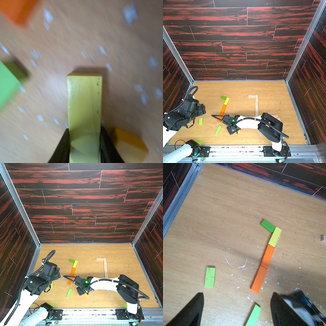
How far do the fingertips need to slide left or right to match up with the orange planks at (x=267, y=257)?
right: 12.7 cm
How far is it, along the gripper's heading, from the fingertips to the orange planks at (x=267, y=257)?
23.9 cm
